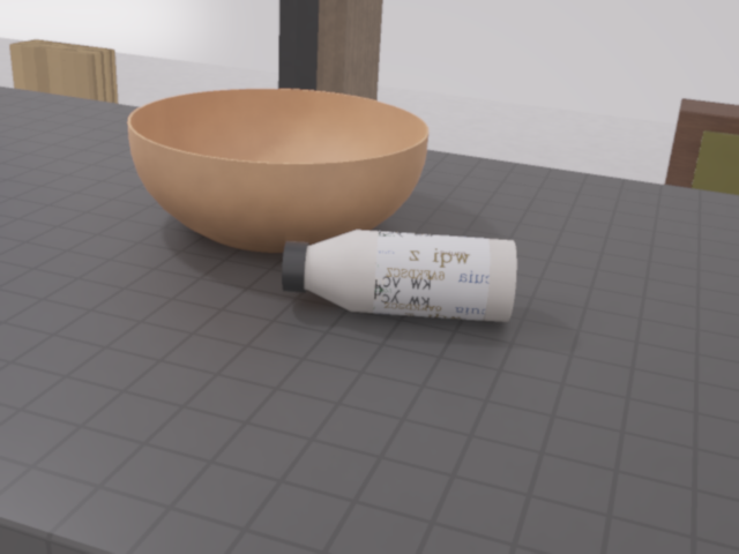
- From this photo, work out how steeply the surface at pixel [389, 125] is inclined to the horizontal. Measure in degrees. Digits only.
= 85
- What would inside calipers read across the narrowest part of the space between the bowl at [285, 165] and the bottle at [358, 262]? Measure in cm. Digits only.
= 2.7
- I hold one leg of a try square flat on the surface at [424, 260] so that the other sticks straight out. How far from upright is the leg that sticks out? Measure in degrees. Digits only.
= 45
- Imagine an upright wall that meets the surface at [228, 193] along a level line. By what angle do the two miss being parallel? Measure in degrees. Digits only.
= 10
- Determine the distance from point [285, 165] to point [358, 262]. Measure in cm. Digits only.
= 8.1
